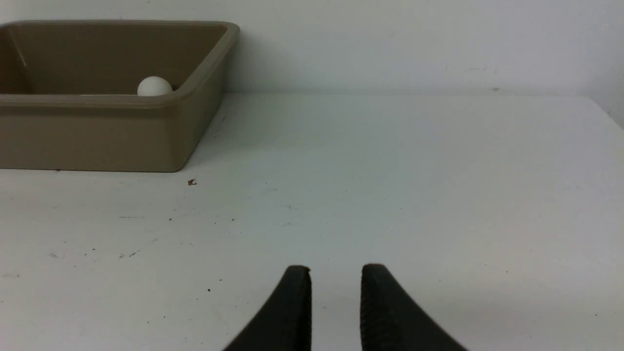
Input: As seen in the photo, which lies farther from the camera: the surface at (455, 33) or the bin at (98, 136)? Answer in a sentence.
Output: Of the two, the surface at (455, 33) and the bin at (98, 136), the farther is the surface at (455, 33).
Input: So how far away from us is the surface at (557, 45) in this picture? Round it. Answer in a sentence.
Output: In camera coordinates, the surface at (557, 45) has a depth of 55 cm.
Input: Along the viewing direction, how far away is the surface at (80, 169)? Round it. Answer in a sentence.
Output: The depth of the surface at (80, 169) is 44 cm.
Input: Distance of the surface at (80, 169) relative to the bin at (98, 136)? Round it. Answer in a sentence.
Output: The Euclidean distance from the bin at (98, 136) to the surface at (80, 169) measures 6 cm.
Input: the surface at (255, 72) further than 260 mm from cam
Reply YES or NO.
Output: YES
